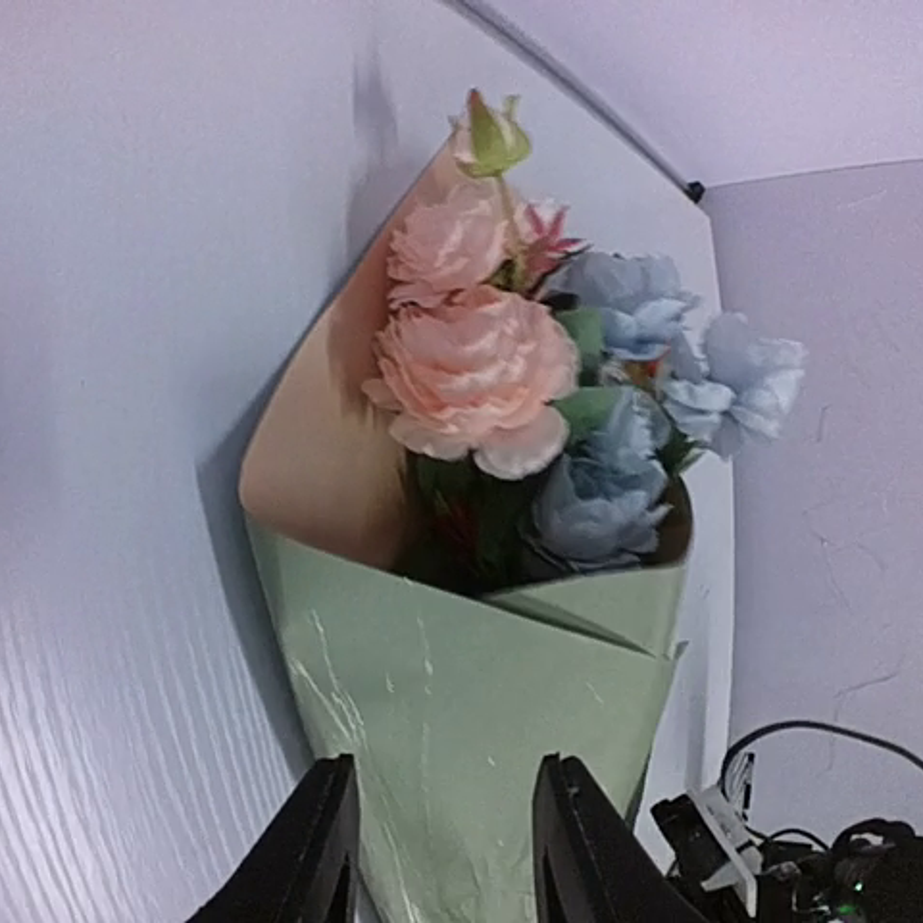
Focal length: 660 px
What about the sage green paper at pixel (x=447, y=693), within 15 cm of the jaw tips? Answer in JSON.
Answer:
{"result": true}
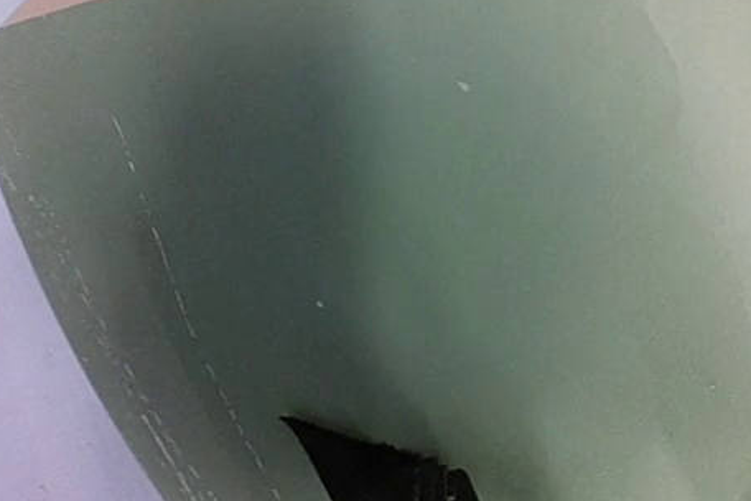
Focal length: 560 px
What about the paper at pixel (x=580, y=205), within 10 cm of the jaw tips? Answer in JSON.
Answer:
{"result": true}
